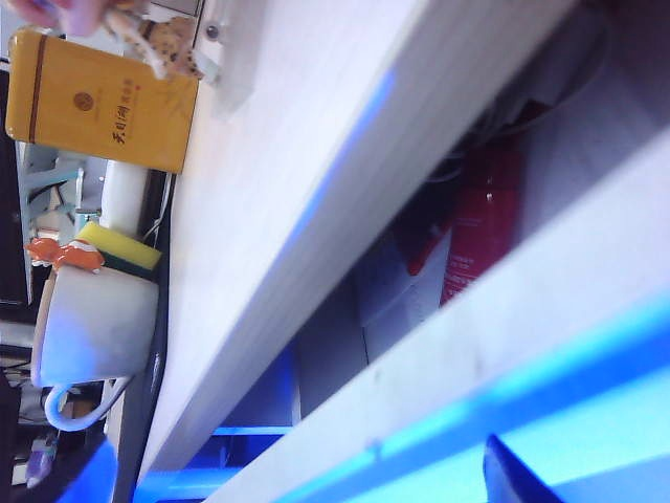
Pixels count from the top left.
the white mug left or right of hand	Left.
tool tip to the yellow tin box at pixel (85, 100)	38 cm.
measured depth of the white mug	36 cm.
